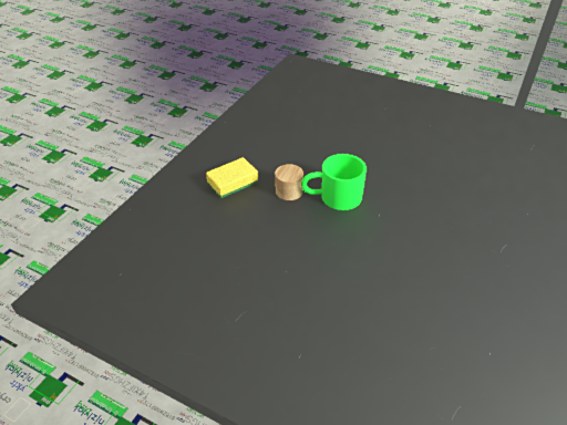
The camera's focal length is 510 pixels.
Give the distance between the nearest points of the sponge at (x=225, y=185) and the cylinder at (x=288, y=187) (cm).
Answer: 4.3
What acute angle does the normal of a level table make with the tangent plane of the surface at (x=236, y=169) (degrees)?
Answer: 90
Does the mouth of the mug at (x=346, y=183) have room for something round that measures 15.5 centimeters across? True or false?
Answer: False
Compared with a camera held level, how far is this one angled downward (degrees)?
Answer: 43
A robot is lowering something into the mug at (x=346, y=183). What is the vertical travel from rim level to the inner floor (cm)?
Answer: 7.2
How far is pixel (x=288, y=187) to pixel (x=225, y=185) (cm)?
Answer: 12.7
